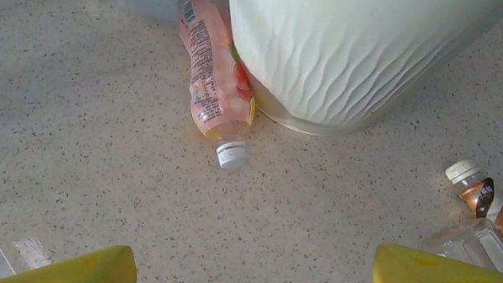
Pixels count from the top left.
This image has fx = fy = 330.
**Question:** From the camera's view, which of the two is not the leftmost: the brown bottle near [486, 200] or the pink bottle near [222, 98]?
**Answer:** The brown bottle

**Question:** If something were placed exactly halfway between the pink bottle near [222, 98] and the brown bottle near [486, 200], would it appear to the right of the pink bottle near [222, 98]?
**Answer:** Yes

